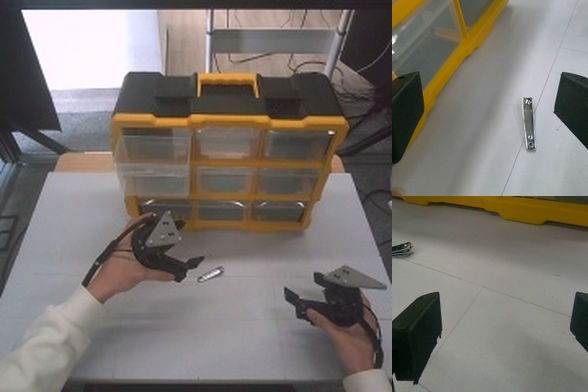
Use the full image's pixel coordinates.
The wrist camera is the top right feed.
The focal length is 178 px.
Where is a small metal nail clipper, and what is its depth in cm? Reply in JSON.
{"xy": [528, 122], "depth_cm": 19.0}
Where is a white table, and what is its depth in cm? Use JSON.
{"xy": [476, 162], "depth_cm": 18.1}
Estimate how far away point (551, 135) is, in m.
0.18
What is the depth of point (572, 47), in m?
0.24
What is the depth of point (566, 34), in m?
0.26
